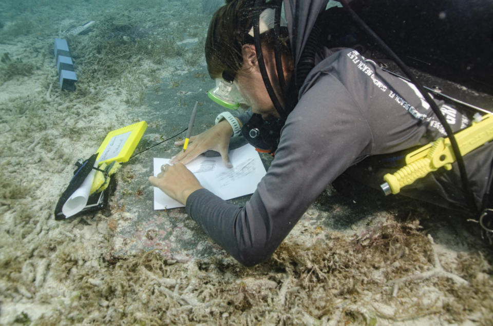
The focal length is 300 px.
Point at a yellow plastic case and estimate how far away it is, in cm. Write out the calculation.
Pixel: (120, 143)
Opposite edges: (98, 162), (146, 123)
Apparent size = √((146 - 98)² + (162 - 123)²) = 62 px
True size ≈ 16.6 cm
Depth = focal length · true size / apparent size = 300 · 16.6 / 62 = 80.3 cm
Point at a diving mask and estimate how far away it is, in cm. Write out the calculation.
Pixel: (226, 94)
Opposite edges: (214, 87), (247, 104)
Apparent size = √((247 - 214)² + (104 - 87)²) = 37 px
True size ≈ 8.1 cm
Depth = focal length · true size / apparent size = 300 · 8.1 / 37 = 65.7 cm
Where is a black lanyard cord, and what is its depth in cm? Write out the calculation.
Pixel: (159, 143)
Opposite edges: (129, 159), (188, 128)
Apparent size = √((188 - 129)² + (159 - 128)²) = 67 px
True size ≈ 19.1 cm
Depth = focal length · true size / apparent size = 300 · 19.1 / 67 = 85.5 cm
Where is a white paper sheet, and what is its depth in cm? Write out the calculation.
Pixel: (219, 176)
Opposite edges: (154, 189), (263, 165)
Apparent size = √((263 - 154)² + (189 - 165)²) = 112 px
True size ≈ 27.5 cm
Depth = focal length · true size / apparent size = 300 · 27.5 / 112 = 73.7 cm
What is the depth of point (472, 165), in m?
0.481
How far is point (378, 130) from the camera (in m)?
0.461
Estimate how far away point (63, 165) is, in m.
0.894
